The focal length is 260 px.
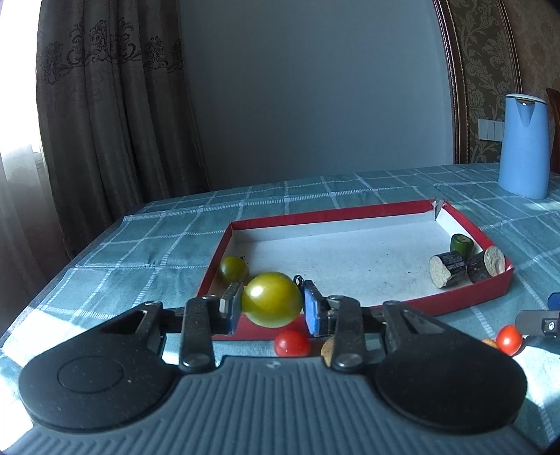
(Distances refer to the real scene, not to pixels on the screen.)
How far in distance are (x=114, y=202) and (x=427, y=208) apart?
89.5 cm

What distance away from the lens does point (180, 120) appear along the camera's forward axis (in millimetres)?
1188

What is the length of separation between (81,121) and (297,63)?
36.26 inches

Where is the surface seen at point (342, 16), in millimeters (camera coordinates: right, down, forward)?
(310, -927, 869)

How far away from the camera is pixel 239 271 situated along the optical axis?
0.883ft

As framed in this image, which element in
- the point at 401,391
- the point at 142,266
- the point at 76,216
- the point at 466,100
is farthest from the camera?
the point at 466,100

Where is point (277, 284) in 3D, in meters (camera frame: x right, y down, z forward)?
(0.002, 0.031, 0.131)

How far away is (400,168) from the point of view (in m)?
1.085

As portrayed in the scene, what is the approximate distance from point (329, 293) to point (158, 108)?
3.689ft

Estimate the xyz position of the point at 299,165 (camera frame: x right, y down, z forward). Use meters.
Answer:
(0.124, -0.276, 1.226)

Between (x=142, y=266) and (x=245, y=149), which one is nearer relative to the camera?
(x=142, y=266)

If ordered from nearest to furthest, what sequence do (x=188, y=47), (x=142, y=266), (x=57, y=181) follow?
(x=142, y=266) → (x=57, y=181) → (x=188, y=47)

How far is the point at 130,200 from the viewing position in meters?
0.827

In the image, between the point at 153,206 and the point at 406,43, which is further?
the point at 406,43

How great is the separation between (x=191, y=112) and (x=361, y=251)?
120.3 cm

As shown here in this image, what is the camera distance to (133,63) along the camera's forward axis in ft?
2.488

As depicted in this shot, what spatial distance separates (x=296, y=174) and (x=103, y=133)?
2.870ft

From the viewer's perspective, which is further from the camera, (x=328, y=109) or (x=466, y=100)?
(x=328, y=109)

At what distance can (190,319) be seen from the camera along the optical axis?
0.083m

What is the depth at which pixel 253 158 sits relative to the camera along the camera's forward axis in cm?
126.5

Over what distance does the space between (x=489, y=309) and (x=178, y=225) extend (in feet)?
1.642

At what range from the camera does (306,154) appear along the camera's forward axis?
1196 millimetres

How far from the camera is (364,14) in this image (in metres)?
0.834
